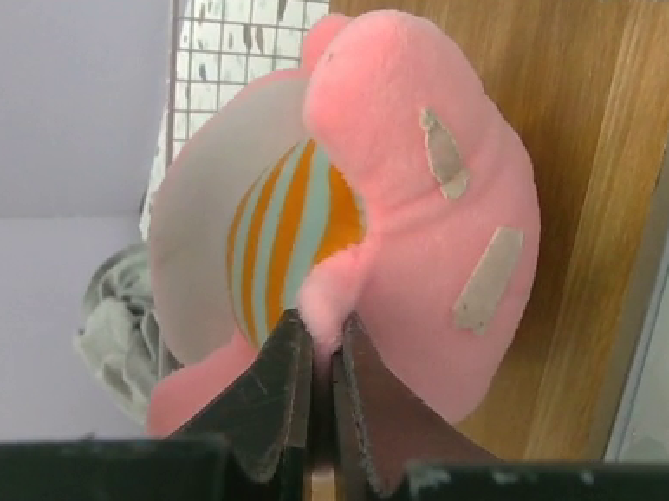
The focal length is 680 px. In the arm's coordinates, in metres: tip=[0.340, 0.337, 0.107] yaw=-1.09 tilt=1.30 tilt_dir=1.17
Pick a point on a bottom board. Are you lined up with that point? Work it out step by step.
Bottom board: at (630, 169)
Going straight down, the gripper lands at: (597, 311)
Offset right in the picture ~ 0.011 m
Offset up in the picture ~ 0.037 m
Picture right, in the arm's axes = (cos(yaw), sin(yaw)) = (cos(-1.09), sin(-1.09)) = (0.462, -0.887)
Picture up, in the arm's axes = (-sin(yaw), cos(yaw)) = (0.887, 0.462)
Move = offset right * picture right + offset up * picture up = 0.011 * (0.462, -0.887) + 0.037 * (0.887, 0.462) = (0.038, 0.007) m
New position = tip + move = (0.340, 0.337) + (0.038, 0.007) = (0.378, 0.344) m
Distance to move = sqrt(0.038**2 + 0.007**2) = 0.039 m
Lined up (within 0.02 m)? 0.039 >= 0.02, so no
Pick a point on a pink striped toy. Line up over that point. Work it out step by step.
Pink striped toy: at (404, 203)
Going straight down, the gripper lands at: (597, 311)
Offset right in the picture ~ 0.015 m, after correcting for the viewing angle (in raw pixels, the point is left of the landing spot)
Offset up in the picture ~ 0.027 m
Picture right, in the arm's axes = (cos(yaw), sin(yaw)) = (cos(-1.09), sin(-1.09)) = (0.462, -0.887)
Picture up, in the arm's axes = (-sin(yaw), cos(yaw)) = (0.887, 0.462)
Move = offset right * picture right + offset up * picture up = 0.015 * (0.462, -0.887) + 0.027 * (0.887, 0.462) = (0.031, -0.001) m
New position = tip + move = (0.340, 0.337) + (0.031, -0.001) = (0.371, 0.336) m
Distance to move = sqrt(0.031**2 + (-0.001)**2) = 0.031 m
Already lined up (within 0.02 m)? 0.031 >= 0.02, so no
